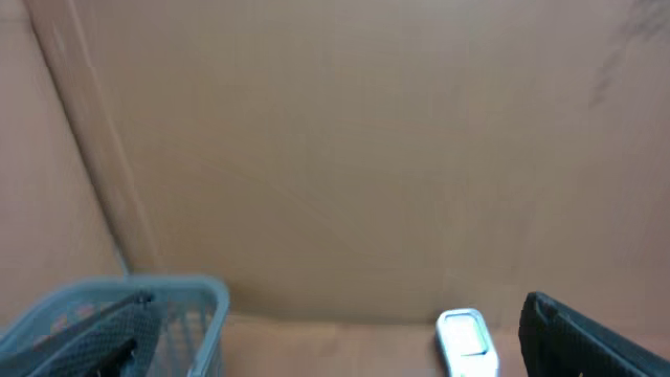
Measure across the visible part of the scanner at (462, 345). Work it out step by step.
Actual size ≈ 10.6 cm
Edges: (442, 352), (491, 337)
Size in pixels = sqrt((491 - 442)^2 + (352 - 337)^2) = 51 px
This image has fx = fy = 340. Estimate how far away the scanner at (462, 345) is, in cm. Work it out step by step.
Depth = focal length * actual size / size in pixels = 340 * 10.6 / 51 = 70.7 cm
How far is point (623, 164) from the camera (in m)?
0.58
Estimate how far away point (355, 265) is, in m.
0.74
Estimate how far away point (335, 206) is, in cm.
67.5
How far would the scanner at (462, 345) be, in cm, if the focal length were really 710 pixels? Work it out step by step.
Depth = focal length * actual size / size in pixels = 710 * 10.6 / 51 = 147.6 cm
